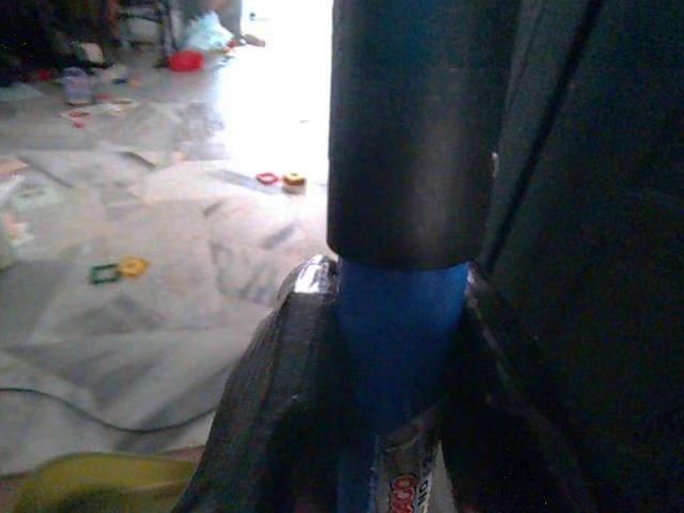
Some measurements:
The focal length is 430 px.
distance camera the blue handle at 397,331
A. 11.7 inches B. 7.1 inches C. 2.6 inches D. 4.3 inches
C
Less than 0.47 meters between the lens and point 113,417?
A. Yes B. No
B
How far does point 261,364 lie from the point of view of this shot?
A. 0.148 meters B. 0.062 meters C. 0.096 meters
B
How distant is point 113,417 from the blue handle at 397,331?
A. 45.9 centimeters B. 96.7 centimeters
B
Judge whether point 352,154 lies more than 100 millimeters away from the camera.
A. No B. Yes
A
